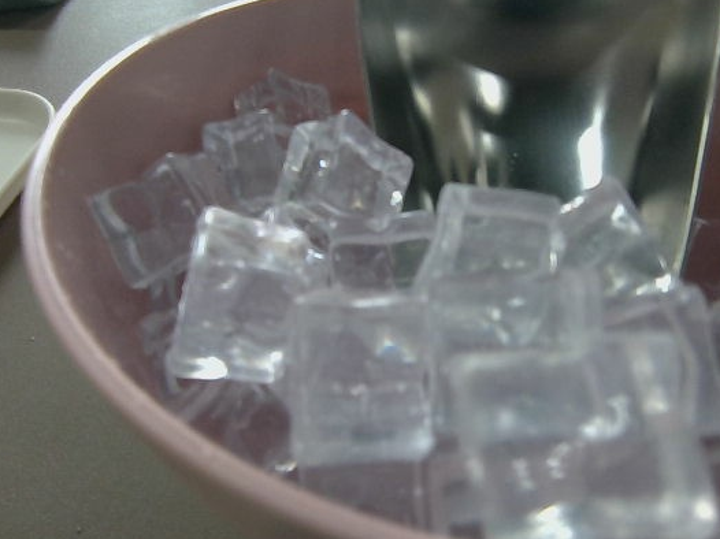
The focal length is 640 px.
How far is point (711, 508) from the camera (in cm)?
7.2
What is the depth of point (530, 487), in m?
0.08
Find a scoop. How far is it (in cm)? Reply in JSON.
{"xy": [541, 60], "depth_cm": 16.5}
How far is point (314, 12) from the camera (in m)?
0.21
